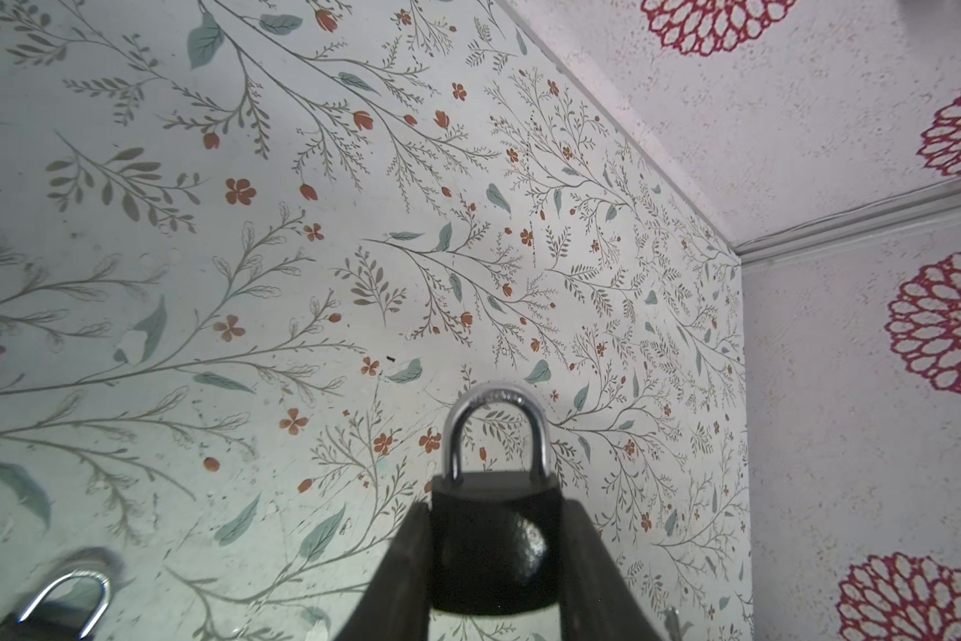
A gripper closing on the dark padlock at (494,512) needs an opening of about 3 centimeters.
